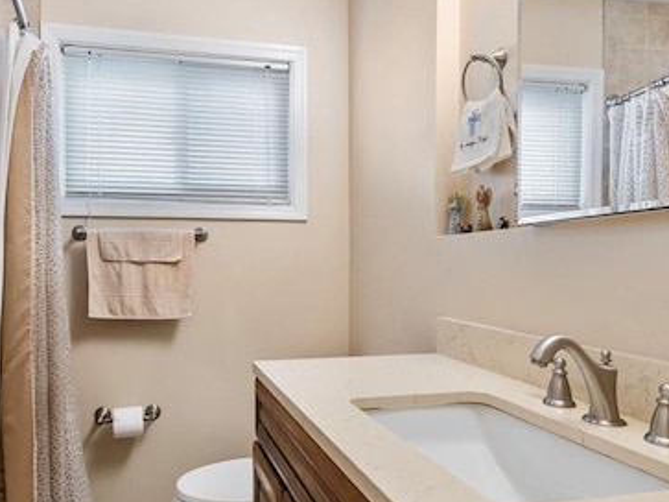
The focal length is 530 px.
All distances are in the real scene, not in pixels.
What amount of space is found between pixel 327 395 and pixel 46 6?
1.79 metres

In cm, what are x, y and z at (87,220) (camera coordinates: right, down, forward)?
(-93, -11, 189)

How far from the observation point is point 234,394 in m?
2.08

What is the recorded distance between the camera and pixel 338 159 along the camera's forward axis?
2.26m

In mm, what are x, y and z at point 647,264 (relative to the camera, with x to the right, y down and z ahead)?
(543, 26, 1031)

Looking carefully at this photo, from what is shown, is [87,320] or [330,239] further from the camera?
[330,239]

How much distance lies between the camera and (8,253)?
1.38m

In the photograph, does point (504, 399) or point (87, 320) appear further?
point (87, 320)

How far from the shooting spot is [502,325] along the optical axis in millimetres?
1366

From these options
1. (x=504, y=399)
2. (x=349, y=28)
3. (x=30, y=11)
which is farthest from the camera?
(x=349, y=28)

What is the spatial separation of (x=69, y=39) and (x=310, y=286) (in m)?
1.32

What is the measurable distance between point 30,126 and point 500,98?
4.22ft

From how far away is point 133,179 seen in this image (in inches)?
78.2

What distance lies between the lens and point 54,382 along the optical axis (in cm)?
149

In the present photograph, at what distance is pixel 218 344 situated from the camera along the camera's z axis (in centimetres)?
206

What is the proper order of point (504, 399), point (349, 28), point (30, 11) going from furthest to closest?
point (349, 28) > point (30, 11) > point (504, 399)

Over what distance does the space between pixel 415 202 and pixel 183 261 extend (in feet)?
2.84

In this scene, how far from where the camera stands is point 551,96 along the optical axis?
127cm

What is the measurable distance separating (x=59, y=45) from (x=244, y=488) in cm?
170

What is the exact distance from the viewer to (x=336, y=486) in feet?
2.66

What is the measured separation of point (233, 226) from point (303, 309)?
1.47 ft

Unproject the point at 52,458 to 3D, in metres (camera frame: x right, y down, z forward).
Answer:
(-0.84, 0.62, 1.47)

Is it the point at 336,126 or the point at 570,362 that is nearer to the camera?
the point at 570,362
